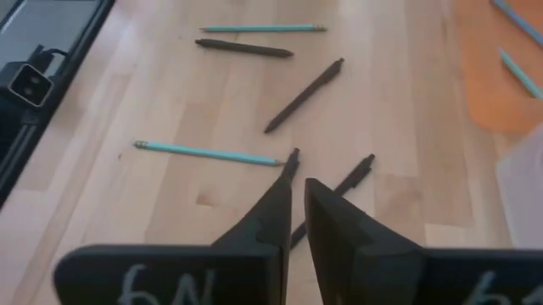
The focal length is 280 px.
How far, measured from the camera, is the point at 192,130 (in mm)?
340

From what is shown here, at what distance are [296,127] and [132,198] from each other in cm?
20.4

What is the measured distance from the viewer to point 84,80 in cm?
39.5

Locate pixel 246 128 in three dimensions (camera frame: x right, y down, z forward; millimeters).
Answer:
(-29, -29, 335)

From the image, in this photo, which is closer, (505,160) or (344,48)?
(505,160)

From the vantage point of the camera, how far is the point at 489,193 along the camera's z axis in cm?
27.8

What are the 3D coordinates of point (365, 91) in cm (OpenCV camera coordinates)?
(11.9, -7.7, 34.4)

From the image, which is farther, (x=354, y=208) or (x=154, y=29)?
(x=154, y=29)

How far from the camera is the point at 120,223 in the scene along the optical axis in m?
0.30

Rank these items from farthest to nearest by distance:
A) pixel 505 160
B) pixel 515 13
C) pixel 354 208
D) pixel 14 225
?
pixel 515 13
pixel 14 225
pixel 505 160
pixel 354 208

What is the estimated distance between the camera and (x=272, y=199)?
0.09m

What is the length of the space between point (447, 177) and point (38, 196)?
46.1cm

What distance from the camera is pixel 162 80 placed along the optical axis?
1.248 ft

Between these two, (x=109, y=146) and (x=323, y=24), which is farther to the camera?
(x=323, y=24)

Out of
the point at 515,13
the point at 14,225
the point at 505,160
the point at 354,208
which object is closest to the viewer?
the point at 354,208

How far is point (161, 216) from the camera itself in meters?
0.29

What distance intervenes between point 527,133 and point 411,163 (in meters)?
0.14

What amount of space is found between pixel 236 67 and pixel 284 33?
90 millimetres

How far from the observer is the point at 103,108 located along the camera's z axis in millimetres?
368

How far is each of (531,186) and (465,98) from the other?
5.15 inches

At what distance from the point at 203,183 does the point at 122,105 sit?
0.17m

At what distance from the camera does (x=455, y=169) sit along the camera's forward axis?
292 mm

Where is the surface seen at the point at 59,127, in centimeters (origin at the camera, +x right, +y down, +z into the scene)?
(-27.9, -3.3, 36.1)
